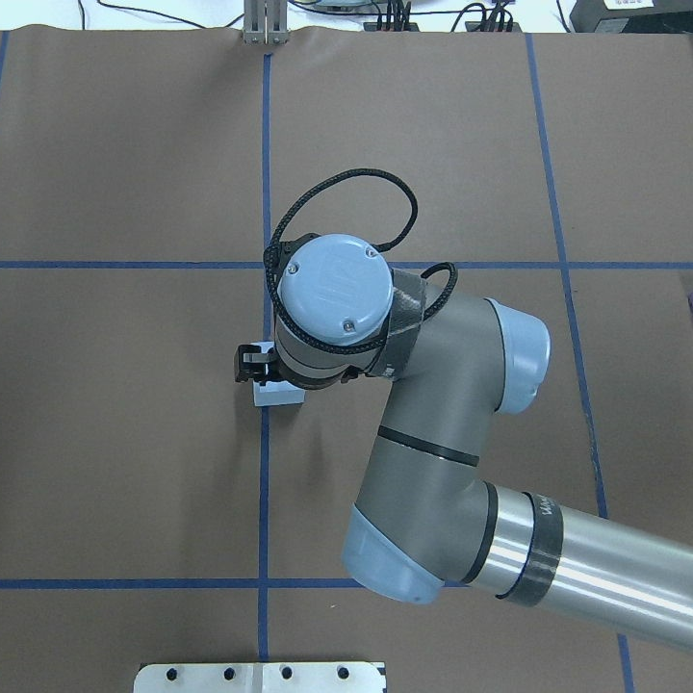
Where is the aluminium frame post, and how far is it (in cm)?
(265, 21), 99.1 cm
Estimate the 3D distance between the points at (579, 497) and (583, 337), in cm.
20.5
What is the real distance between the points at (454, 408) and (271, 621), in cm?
40.6
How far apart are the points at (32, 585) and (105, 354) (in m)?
0.28
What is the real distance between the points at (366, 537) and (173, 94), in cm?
76.1
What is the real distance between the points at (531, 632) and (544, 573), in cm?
34.6
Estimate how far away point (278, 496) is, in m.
0.79
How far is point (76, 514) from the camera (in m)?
0.79
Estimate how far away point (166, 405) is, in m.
0.83
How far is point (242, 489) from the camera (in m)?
0.79
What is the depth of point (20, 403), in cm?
82.8
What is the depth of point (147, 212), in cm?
92.9
